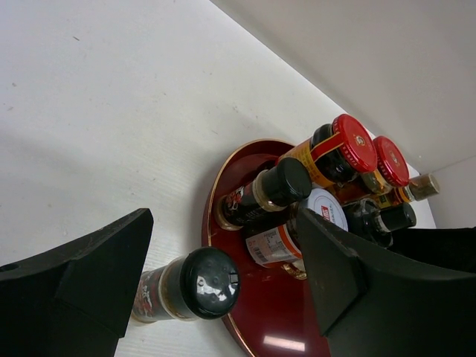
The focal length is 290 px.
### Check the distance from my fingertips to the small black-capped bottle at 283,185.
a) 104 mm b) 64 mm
a

